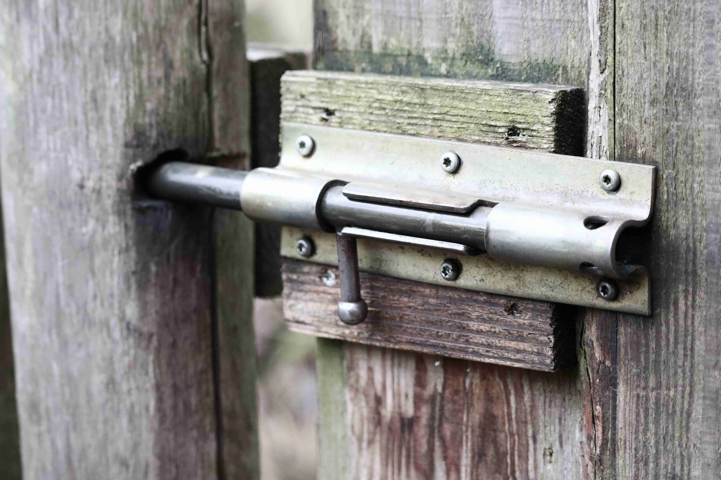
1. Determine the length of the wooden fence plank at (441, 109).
about 0.118 metres
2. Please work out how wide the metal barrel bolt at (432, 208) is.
about 0.072 metres
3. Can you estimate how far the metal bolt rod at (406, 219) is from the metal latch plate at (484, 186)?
about 0.033 metres
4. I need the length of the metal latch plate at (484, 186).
about 0.146 metres
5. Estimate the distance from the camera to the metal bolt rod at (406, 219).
about 0.464 metres
